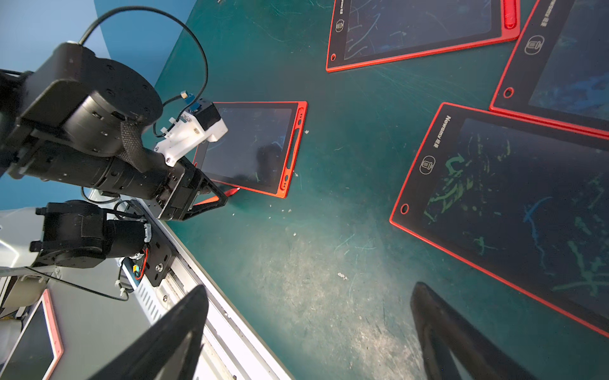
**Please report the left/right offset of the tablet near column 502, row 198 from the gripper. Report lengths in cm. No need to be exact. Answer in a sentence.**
Lining my fingers up with the tablet near column 502, row 198 takes a sideways move of 19 centimetres to the right.

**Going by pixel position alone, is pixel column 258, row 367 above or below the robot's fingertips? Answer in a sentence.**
In the picture, pixel column 258, row 367 is below the robot's fingertips.

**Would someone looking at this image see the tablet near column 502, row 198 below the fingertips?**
No.

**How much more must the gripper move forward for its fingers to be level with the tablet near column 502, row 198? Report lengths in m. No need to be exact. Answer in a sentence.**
Ignoring sideways offset, the tablet near column 502, row 198 is ahead of the fingertips along the tool axis by 0.12 metres.

